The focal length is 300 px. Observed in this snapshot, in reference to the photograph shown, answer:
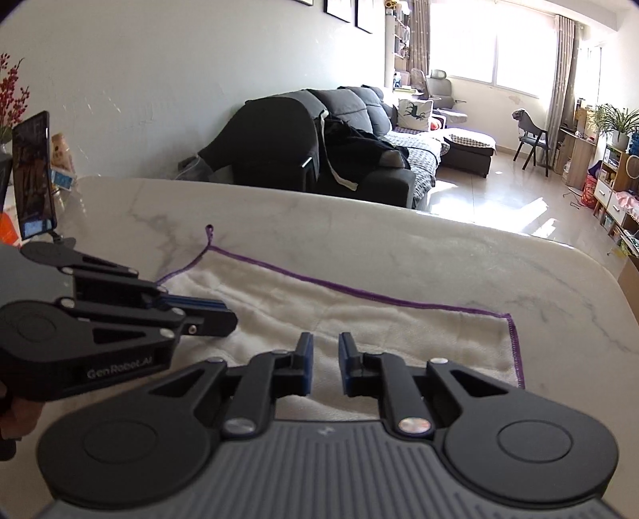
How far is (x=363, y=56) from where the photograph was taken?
2.50 meters

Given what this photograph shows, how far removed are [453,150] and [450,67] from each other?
2228 millimetres

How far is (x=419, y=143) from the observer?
7.260 feet

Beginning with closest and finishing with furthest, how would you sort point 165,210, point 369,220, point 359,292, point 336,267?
1. point 359,292
2. point 336,267
3. point 369,220
4. point 165,210

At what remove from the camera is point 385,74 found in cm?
327.0

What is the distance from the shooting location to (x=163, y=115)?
880mm

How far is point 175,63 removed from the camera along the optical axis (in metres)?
0.82

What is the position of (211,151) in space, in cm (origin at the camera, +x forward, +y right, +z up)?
(107.0, -47.5, 46.9)

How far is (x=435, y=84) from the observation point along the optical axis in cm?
380.3

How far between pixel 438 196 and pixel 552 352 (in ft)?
7.87

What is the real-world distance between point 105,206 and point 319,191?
78.1 centimetres

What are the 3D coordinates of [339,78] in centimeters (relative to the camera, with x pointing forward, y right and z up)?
(219.0, 8.7, 162.5)

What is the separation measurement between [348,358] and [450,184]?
9.400ft

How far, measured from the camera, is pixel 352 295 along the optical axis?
24.7 centimetres

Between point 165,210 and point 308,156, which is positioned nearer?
point 165,210

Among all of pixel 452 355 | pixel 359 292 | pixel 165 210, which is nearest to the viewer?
pixel 452 355

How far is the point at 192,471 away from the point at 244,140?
118.9 centimetres

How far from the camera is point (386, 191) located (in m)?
1.07

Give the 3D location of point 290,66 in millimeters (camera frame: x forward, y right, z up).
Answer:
(1510, -238, 1229)

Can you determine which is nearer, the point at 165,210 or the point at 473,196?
the point at 165,210

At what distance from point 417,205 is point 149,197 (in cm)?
113.4

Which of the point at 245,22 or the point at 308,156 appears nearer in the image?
the point at 308,156

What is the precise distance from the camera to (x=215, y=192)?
440 millimetres
